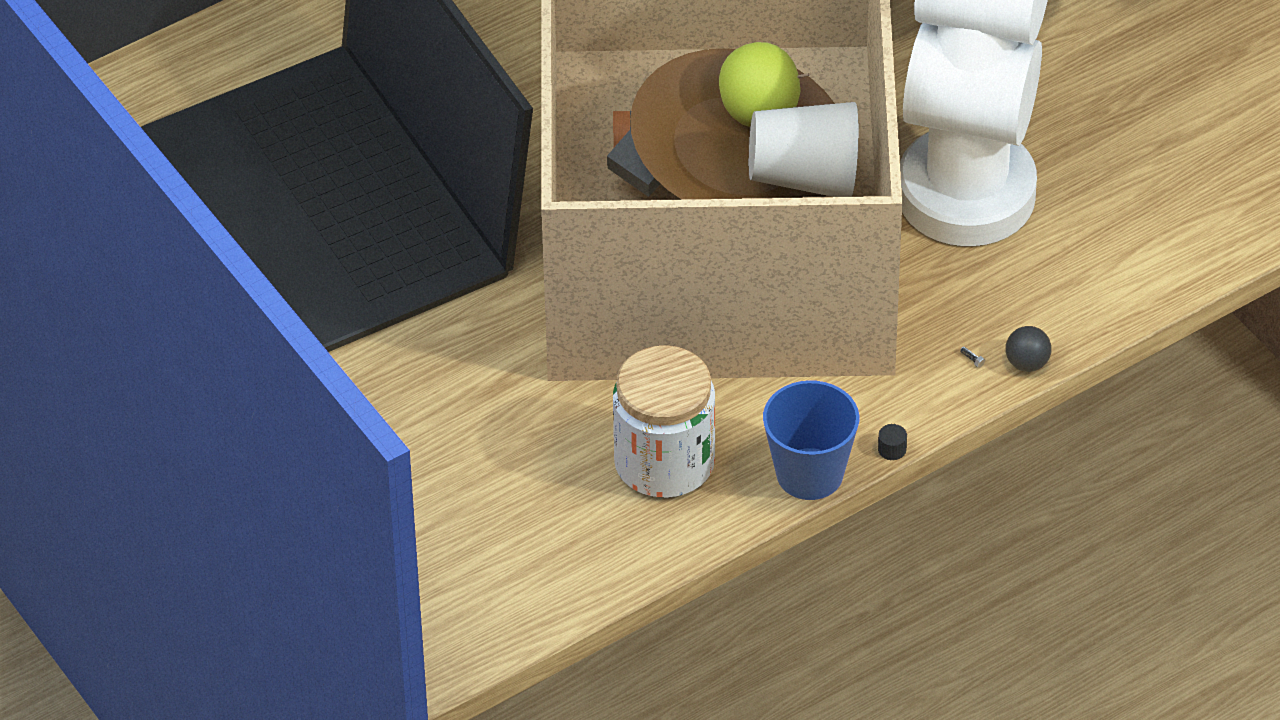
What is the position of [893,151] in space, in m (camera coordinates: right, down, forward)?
(0.213, -0.175, 4.418)

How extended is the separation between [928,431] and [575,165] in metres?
0.434

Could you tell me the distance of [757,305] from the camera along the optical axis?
14.681ft

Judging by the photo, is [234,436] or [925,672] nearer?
[234,436]

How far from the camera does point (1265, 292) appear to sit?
15.218 feet

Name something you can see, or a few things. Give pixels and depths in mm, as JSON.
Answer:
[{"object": "cap", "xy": [892, 442], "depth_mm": 4472}, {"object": "ball", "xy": [1028, 348], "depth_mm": 4518}]

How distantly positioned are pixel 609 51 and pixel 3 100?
0.607m

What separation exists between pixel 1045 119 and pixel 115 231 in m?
0.890

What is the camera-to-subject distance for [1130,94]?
476.1 centimetres

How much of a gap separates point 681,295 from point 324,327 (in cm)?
32.9

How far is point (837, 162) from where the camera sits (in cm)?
452.9

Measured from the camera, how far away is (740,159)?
461.9cm

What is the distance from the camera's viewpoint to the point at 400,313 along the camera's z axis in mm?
4584

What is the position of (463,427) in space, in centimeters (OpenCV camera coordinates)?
(-15.1, 5.8, 451.3)

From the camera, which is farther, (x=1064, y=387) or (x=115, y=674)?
(x=115, y=674)

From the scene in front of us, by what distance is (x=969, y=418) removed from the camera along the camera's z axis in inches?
177.71

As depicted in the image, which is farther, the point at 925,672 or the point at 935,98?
the point at 925,672

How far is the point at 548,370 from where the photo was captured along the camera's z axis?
4.536 meters
